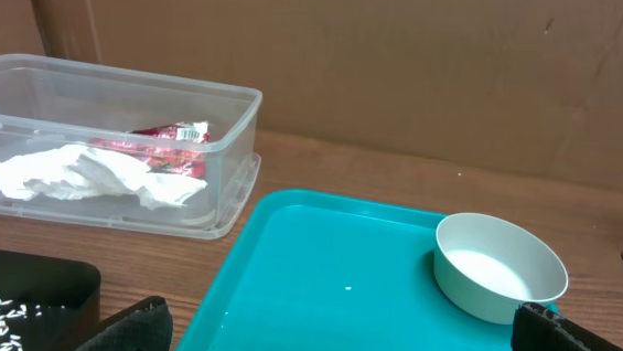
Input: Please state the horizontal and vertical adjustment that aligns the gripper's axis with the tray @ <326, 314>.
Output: 14mm to the left, 152mm down
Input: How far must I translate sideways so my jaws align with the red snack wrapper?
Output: 158mm to the left
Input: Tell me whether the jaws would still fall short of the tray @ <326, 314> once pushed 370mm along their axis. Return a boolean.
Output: False
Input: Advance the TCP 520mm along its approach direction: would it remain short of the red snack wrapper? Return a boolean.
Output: False
